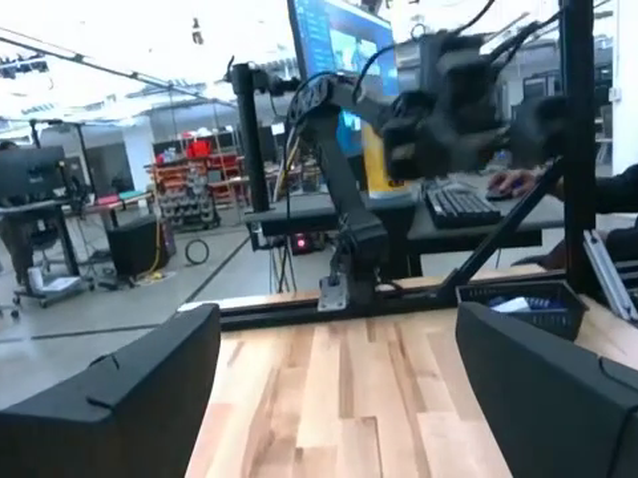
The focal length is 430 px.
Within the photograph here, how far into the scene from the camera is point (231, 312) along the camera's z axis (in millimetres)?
827

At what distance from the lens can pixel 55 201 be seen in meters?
4.17

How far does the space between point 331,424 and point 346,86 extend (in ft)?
1.58

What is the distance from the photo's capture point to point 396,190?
1.06 metres

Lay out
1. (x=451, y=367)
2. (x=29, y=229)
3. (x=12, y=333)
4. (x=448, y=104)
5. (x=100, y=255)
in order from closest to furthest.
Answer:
1. (x=448, y=104)
2. (x=451, y=367)
3. (x=12, y=333)
4. (x=29, y=229)
5. (x=100, y=255)

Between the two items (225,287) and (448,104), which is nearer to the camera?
(448,104)

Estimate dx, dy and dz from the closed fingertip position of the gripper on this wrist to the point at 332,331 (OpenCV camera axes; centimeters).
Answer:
(1.7, 13.3, 60.4)

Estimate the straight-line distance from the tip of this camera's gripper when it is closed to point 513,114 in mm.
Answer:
409

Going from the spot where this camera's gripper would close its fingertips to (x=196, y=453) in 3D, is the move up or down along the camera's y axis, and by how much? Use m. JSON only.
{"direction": "down", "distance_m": 0.213}

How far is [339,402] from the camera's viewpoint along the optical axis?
0.52 meters

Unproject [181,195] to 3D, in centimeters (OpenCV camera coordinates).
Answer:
(-176.8, -55.1, 545.1)

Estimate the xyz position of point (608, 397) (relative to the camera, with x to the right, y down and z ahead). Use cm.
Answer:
(4.1, 2.3, 6.3)

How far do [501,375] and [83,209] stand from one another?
16.328 feet

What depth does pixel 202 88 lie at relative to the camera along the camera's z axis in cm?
516.5

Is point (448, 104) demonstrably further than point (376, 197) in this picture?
No

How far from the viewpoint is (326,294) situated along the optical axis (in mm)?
831

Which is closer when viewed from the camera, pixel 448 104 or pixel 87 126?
pixel 448 104

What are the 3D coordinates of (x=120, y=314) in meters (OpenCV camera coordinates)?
(-1.686, 0.638, 3.561)

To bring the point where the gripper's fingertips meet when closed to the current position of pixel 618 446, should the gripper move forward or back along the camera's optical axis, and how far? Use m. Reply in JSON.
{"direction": "back", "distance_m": 0.049}

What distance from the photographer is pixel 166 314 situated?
343.9 cm

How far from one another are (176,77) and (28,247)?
2.50 meters

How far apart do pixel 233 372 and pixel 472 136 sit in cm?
45.1

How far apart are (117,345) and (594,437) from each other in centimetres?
332.1

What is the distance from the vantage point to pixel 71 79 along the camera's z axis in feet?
16.16

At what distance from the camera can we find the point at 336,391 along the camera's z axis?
21.44 inches

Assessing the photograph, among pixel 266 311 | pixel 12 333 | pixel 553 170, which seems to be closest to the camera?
pixel 553 170

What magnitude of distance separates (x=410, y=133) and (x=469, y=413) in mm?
304
